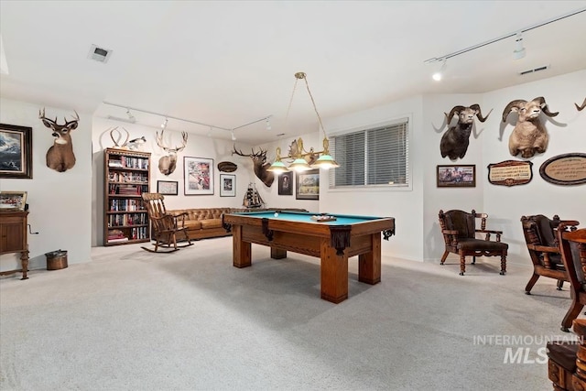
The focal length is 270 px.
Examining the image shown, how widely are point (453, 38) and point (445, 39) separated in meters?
0.09

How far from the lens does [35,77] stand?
337 cm

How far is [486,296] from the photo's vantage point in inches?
119

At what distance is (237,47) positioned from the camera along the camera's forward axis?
3.14 m

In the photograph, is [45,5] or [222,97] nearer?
[45,5]

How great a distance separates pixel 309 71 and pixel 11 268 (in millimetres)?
5321

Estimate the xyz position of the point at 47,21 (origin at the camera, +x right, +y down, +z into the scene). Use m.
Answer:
(-2.20, -1.55, 2.38)

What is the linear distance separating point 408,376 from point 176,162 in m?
6.98

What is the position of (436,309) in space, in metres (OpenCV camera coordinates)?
(1.45, 1.15, 2.70)

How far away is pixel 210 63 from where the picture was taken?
3535 millimetres

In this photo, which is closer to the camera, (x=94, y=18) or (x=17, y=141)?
(x=94, y=18)

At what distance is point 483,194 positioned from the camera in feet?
15.6

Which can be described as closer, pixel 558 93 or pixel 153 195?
pixel 558 93

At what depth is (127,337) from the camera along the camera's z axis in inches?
85.3

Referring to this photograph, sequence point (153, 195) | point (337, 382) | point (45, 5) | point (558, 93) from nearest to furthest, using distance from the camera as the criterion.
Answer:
point (337, 382), point (45, 5), point (558, 93), point (153, 195)

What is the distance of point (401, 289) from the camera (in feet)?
10.7

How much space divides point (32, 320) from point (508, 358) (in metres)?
3.98

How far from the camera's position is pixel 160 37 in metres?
2.89

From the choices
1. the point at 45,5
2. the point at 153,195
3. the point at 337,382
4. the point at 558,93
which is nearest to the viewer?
the point at 337,382

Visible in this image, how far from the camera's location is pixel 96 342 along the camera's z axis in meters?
2.09

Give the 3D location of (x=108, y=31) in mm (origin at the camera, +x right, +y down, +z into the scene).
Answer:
(-1773, -1575, 2561)

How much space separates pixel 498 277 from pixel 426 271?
900mm

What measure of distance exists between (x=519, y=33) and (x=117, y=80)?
16.0 feet
